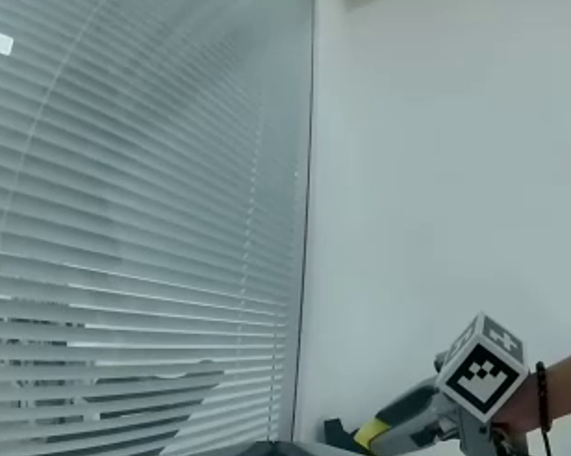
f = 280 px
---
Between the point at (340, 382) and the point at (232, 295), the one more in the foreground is the point at (232, 295).
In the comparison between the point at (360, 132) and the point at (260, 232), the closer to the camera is the point at (260, 232).
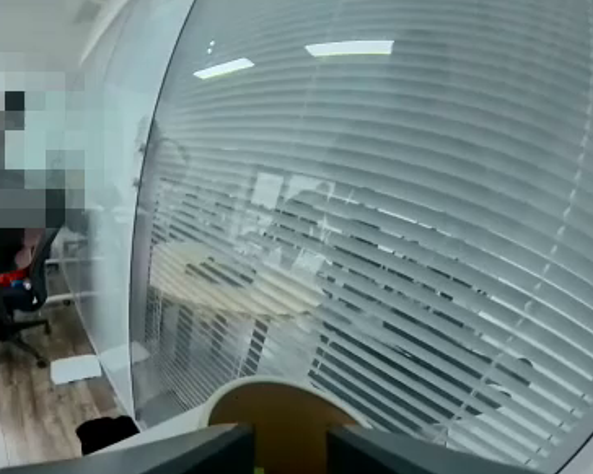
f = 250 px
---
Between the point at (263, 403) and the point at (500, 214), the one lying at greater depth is the point at (500, 214).
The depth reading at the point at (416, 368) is 28.4 cm.
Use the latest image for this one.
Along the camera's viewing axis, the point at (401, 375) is 29.3 cm out.
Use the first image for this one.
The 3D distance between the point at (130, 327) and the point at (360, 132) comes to 74.6 cm.
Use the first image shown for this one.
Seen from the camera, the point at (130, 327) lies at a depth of 32.6 cm.
